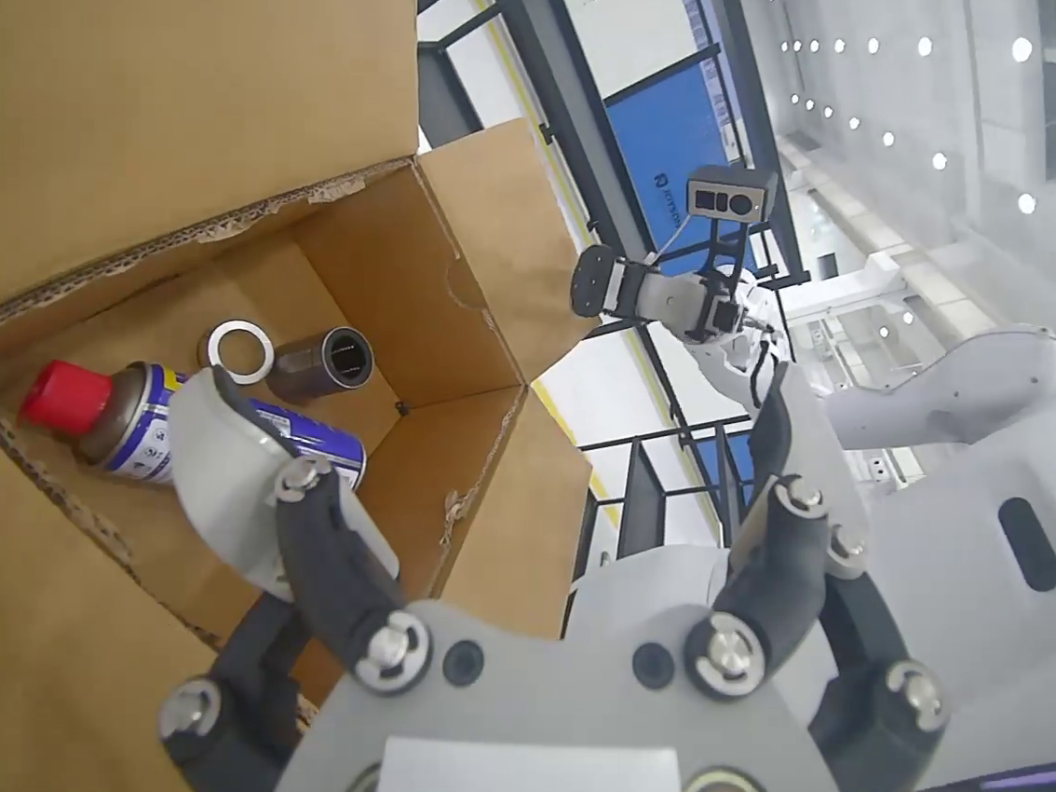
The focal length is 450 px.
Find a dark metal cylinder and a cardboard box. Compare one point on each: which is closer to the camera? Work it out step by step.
Dark metal cylinder: pixel (329, 362), depth ≈ 33.3 cm
Cardboard box: pixel (204, 120), depth ≈ 17.1 cm
Depths: 17.1 < 33.3
Closer: cardboard box
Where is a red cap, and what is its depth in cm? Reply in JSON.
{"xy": [72, 407], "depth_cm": 20.3}
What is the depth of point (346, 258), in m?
0.398
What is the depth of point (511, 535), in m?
0.340
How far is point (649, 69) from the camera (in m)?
2.594
